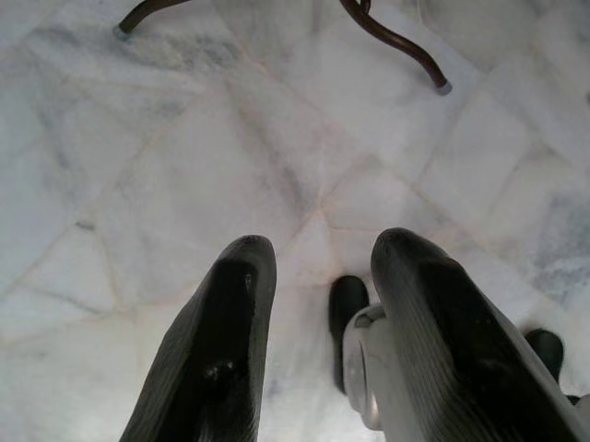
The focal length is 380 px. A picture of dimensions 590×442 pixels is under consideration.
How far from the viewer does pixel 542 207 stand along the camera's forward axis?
0.722 m

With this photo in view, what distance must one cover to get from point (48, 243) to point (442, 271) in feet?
2.462

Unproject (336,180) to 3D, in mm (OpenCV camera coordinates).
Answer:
(75, -69, 704)

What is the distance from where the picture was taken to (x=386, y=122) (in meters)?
0.734

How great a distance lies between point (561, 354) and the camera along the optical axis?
2.173ft

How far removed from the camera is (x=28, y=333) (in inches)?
24.92

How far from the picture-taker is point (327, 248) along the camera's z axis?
681mm

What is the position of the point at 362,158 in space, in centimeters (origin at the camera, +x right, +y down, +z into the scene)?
(12.8, -11.3, 71.5)

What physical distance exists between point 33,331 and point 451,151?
82.8cm

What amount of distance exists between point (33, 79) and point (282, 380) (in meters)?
0.730

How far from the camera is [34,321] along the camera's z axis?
63.6 cm

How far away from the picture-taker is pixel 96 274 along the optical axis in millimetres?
653

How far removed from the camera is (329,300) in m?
0.665

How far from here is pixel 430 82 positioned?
0.770 metres

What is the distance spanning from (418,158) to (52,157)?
2.258 feet

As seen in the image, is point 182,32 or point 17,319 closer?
point 17,319

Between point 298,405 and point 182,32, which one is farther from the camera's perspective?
point 182,32

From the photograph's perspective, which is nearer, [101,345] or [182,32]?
[101,345]

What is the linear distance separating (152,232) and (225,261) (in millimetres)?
639

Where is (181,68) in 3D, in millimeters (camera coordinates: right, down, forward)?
(-224, -292, 729)

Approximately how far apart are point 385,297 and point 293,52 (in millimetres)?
747
